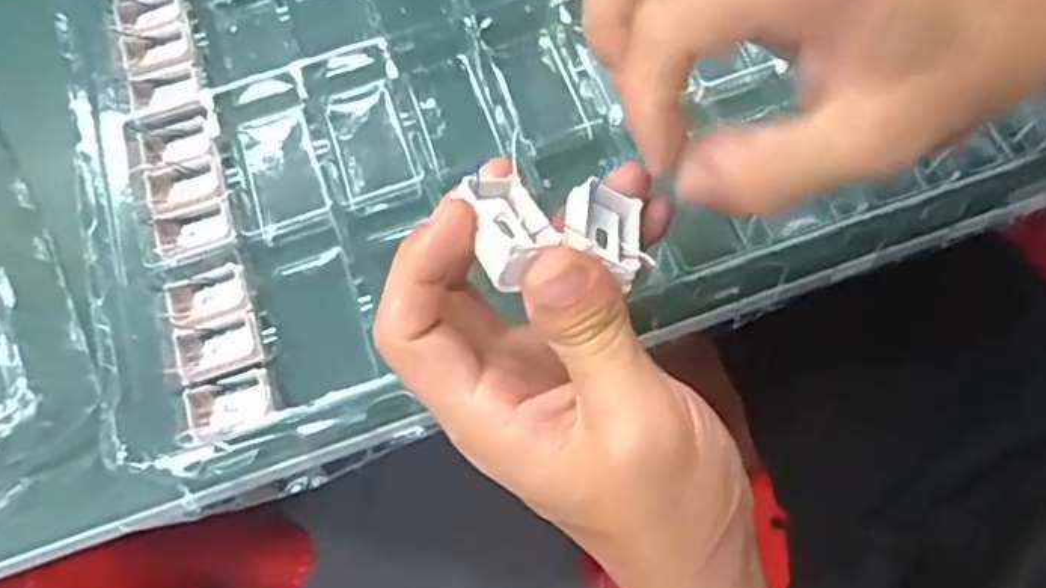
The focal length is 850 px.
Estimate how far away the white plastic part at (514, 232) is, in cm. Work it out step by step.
Endpoints: (455, 189), (522, 282)
Physical span ≈ 3.3 cm
Apparent span = √((522 - 455)² + (282 - 189)²) = 115 px
Depth = focal length × physical span / apparent span = 850 × 3.3 / 115 = 24.4 cm
